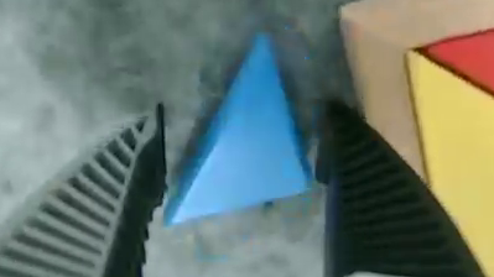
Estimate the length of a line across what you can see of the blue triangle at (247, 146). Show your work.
True size: about 2.4 cm
Endpoints: (210, 126), (310, 180)
Size in pixels = sqrt((310 - 210)^2 + (180 - 126)^2) = 114 px
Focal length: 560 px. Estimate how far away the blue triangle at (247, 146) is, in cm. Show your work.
Distance from the camera = focal length * true size / size in pixels = 560 * 2.4 / 114 = 11.8 cm
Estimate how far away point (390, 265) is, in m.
0.083
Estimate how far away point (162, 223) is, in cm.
12.4
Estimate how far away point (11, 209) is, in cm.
12.3
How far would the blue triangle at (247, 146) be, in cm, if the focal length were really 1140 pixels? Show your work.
Distance from the camera = focal length * true size / size in pixels = 1140 * 2.4 / 114 = 24.0 cm
